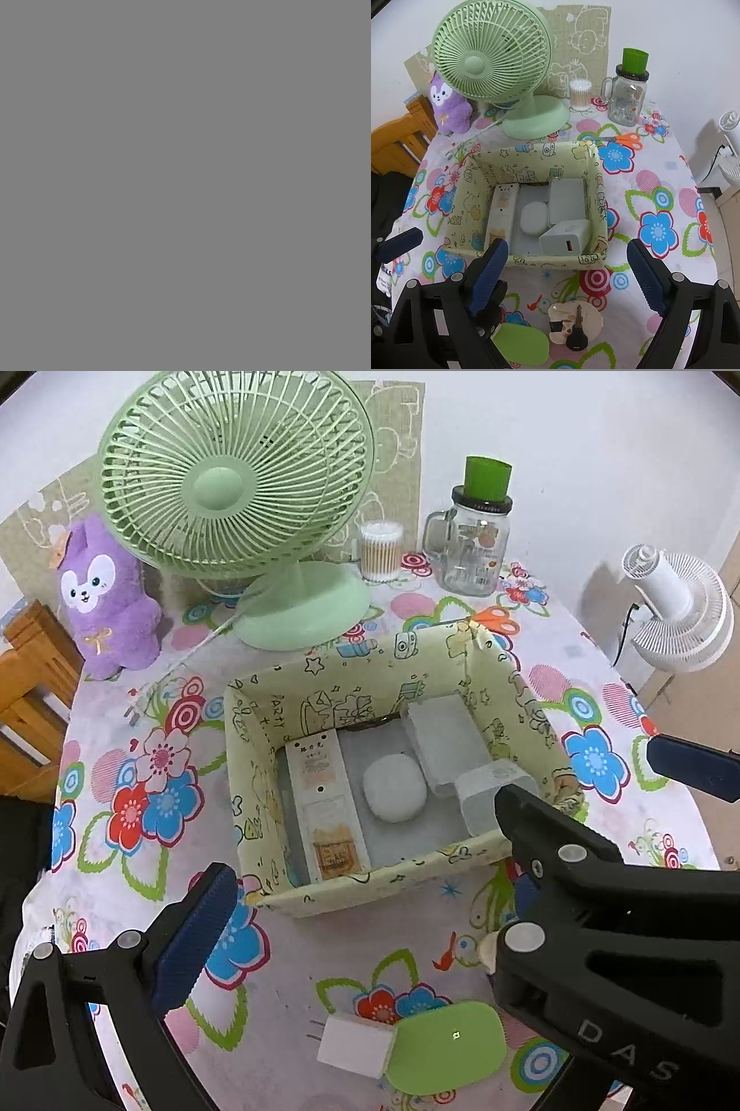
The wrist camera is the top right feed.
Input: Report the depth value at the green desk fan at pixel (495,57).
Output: About 18.8 cm from the camera.
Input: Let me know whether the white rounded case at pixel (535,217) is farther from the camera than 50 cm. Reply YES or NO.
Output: NO.
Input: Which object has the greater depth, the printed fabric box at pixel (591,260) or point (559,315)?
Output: Point (559,315).
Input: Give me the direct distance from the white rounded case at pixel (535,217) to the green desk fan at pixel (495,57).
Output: My estimate is 25.1 cm.
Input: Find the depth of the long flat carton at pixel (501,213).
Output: 27.3 cm, roughly.
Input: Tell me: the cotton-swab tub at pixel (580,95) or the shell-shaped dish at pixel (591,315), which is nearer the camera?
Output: The shell-shaped dish is nearer the lens.
